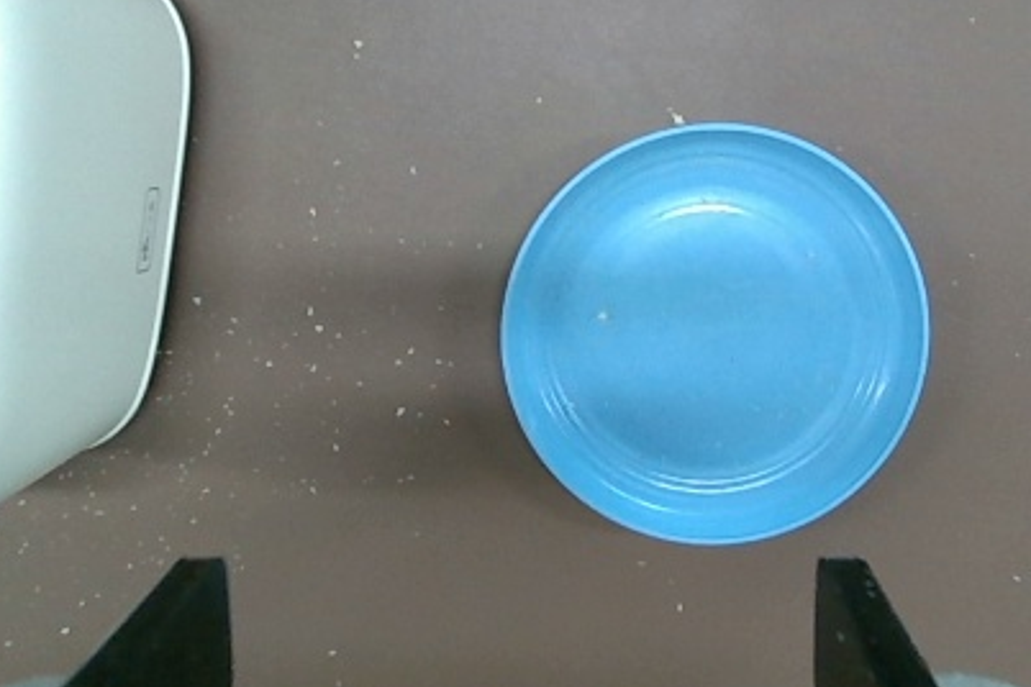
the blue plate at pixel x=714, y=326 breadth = 7.8 inches
